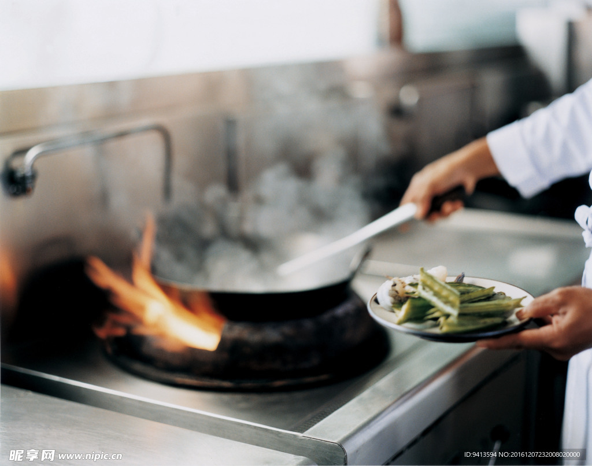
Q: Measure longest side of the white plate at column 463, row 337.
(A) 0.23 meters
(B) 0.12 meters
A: (A) 0.23 meters
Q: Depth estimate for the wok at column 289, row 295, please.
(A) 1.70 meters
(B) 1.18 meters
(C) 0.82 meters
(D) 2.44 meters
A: (A) 1.70 meters
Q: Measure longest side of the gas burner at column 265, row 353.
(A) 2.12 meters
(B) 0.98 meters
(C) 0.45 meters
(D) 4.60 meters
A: (C) 0.45 meters
